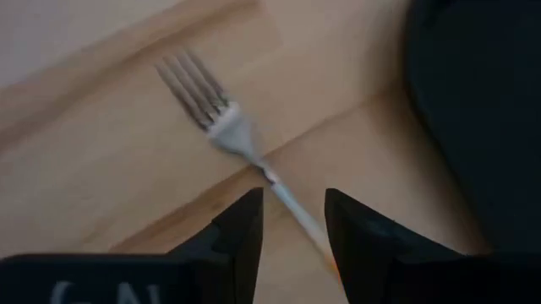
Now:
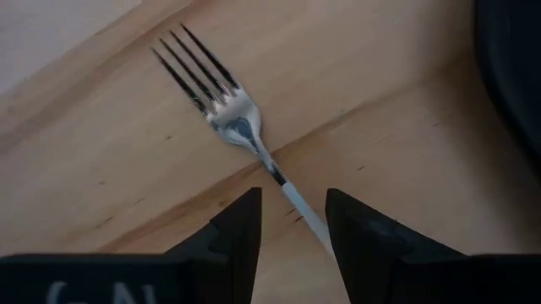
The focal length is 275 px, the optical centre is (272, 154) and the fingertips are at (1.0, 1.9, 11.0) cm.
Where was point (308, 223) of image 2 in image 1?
[298, 220]
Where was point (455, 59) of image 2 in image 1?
[387, 89]
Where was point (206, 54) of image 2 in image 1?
[201, 72]
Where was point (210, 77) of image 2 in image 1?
[206, 91]
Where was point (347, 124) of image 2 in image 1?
[315, 136]
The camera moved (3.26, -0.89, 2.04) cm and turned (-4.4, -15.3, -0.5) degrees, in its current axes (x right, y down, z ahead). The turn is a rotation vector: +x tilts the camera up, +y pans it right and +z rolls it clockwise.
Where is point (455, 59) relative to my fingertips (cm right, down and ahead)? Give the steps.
Match in image 1: (387, 89)
Lens distortion: small
Corrected for the turn = (387, 89) rotated by (4.4, 15.3, 0.5) degrees = (492, 54)
Parallax in x = 492 - 455 = 37 px
Pixels from centre = 492 - 272 = 220 px
Depth = (focal length · move right - pixels from centre · move ahead) / parallax = (275 · 3.26 - 220 · 2.04) / 37 = (896.5 - 448.8) / 37 = 447.7 / 37 = 12.1 cm
Right of the camera = (x - centre x) · depth / focal length = (455 - 272) · 12.1 / 275 = 8.1 cm
Down from the camera = (y - centre y) · depth / focal length = (59 - 154) · 12.1 / 275 = -4.2 cm
From the fingertips = (right, down, depth) - fingertips = (8.1, -4.2, 12.1) - (1.0, 1.9, 11.0) = (7.1, -6.1, 1.1) cm
Between the fingers? no
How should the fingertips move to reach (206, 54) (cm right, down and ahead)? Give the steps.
Match in image 1: (201, 72)
Lens distortion: small
Corrected for the turn = (201, 72) rotated by (4.4, 15.3, 0.5) degrees = (276, 51)
Parallax in x = 276 - 206 = 70 px
Pixels from centre = 276 - 272 = 4 px
Depth = (focal length · move right - pixels from centre · move ahead) / parallax = (275 · 3.26 - 4 · 2.04) / 70 = (896.5 - 8.16) / 70 = 888.34 / 70 = 12.7 cm
Right of the camera = (x - centre x) · depth / focal length = (206 - 272) · 12.7 / 275 = -3.0 cm
Down from the camera = (y - centre y) · depth / focal length = (54 - 154) · 12.7 / 275 = -4.6 cm
From the fingertips = (right, down, depth) - fingertips = (-3.0, -4.6, 12.7) - (1.0, 1.9, 11.0) = (-4.0, -6.5, 1.7) cm
Between the fingers? no
